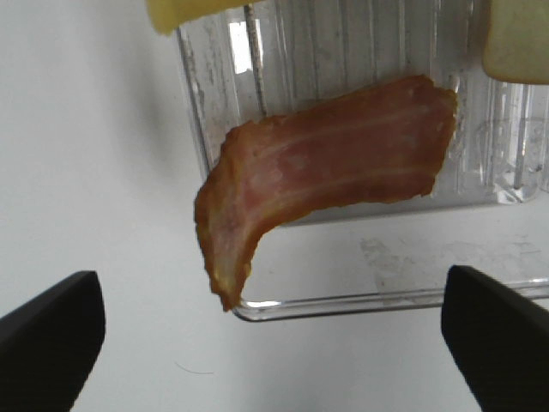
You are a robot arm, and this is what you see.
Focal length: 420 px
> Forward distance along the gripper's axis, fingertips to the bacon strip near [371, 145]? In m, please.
0.054 meters
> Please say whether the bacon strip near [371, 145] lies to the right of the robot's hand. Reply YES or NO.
YES
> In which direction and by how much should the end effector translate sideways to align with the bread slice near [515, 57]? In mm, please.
Right 78 millimeters
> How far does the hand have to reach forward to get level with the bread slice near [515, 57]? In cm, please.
3.8 centimeters
